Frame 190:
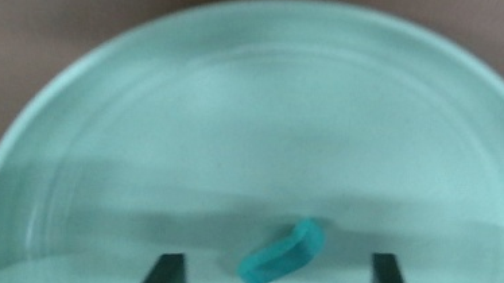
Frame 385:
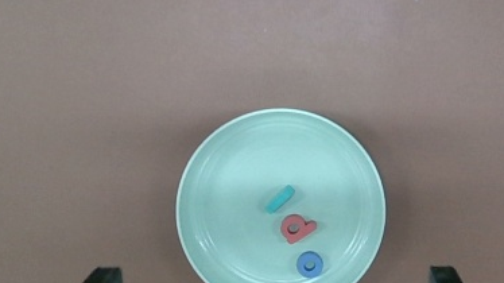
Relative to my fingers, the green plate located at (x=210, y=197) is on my left.
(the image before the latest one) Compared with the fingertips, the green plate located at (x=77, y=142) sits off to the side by six centimetres left.
